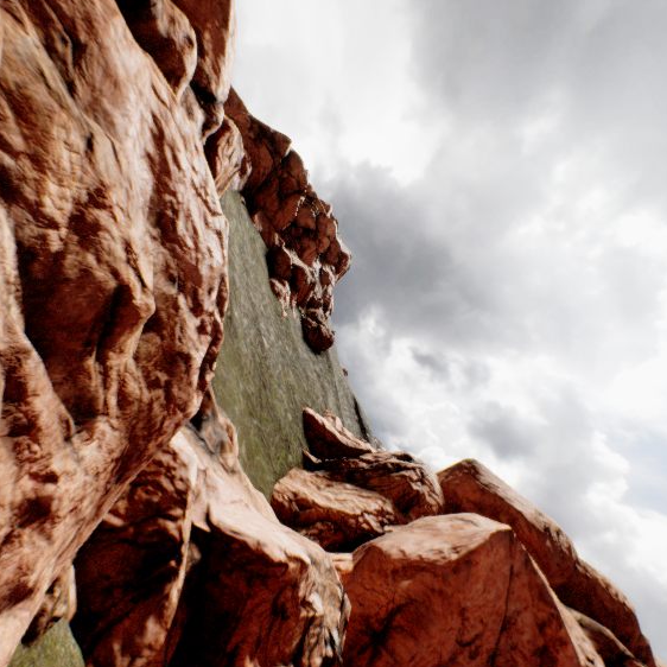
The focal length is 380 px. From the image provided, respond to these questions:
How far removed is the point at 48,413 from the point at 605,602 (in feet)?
147

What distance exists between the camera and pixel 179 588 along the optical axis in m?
8.43

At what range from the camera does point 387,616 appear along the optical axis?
57.7 ft

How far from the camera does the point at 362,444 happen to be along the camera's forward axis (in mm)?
48209

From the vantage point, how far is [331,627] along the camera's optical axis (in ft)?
40.8

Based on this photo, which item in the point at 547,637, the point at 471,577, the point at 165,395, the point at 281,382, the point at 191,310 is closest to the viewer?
the point at 165,395

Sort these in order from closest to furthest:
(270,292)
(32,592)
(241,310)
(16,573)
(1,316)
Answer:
(1,316) → (16,573) → (32,592) → (241,310) → (270,292)

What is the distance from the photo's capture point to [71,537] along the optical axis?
365 centimetres

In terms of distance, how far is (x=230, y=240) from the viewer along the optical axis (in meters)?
39.1

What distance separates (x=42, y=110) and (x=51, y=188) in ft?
1.68

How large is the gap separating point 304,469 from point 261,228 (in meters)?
33.9

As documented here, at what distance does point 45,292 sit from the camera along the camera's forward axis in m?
2.84

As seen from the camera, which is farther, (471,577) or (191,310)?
(471,577)

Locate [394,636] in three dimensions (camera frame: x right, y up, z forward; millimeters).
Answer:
(2771, -13772, 16892)

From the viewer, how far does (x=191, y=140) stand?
4.76 metres

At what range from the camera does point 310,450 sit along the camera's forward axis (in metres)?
42.3

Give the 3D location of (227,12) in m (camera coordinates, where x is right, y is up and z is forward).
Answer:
(-2.02, 6.11, 7.40)

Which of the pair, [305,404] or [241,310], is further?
[305,404]

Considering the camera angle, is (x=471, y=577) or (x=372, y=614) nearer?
(x=372, y=614)

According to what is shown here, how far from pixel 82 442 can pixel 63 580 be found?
4.05 meters

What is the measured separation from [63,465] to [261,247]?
52867mm

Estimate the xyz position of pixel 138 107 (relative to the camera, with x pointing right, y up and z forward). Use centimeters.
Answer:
(-193, 223, 383)

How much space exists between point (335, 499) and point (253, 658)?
2370cm
